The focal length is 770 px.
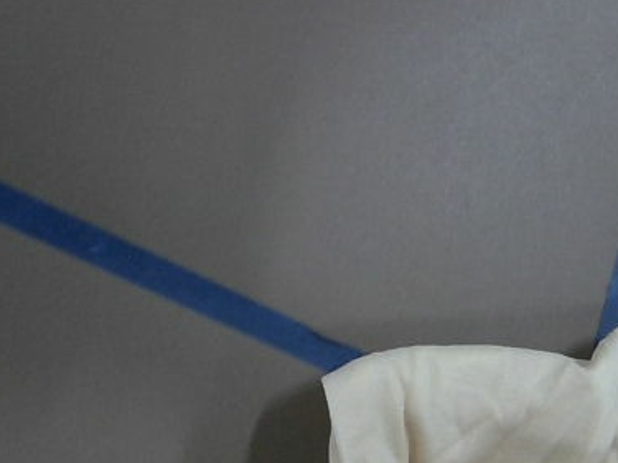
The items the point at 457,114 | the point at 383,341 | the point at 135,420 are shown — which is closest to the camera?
the point at 135,420

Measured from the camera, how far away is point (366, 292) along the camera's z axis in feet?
0.786

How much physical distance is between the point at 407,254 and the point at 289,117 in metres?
0.058

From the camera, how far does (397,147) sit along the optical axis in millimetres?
254

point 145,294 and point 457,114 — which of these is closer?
point 145,294

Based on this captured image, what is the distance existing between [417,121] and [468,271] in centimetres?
5.3

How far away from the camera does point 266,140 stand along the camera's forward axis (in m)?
0.240

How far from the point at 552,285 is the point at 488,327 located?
30 millimetres

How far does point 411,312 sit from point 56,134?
0.392 ft

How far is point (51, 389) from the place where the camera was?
0.208 m

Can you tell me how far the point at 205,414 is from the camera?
0.218m

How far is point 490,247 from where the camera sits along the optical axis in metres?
0.256

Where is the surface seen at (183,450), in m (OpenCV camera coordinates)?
(-0.035, 0.061, 0.214)

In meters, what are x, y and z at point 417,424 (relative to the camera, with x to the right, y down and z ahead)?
(0.028, 0.049, 0.194)

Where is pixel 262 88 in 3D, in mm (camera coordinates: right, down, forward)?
(-15, -45, 243)

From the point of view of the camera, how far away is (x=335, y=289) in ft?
0.778

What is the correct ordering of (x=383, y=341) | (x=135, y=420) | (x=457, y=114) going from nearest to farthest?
(x=135, y=420)
(x=383, y=341)
(x=457, y=114)

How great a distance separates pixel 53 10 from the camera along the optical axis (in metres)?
0.229

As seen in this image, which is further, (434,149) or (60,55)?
(434,149)

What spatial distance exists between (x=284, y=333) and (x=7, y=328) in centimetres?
7.7

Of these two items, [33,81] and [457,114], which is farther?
[457,114]

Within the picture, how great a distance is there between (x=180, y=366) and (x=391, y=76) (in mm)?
118

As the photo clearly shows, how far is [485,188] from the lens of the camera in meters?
0.260
